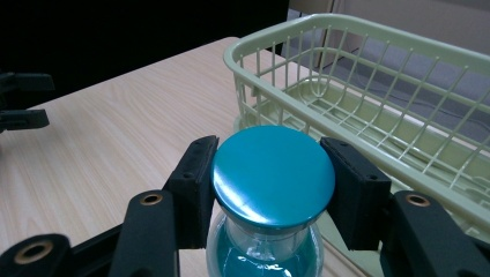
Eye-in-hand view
Is the breadth of the teal lid smaller than 7.3 cm?
=> yes
Estimate depth: the teal lid.
=> 7.6 cm
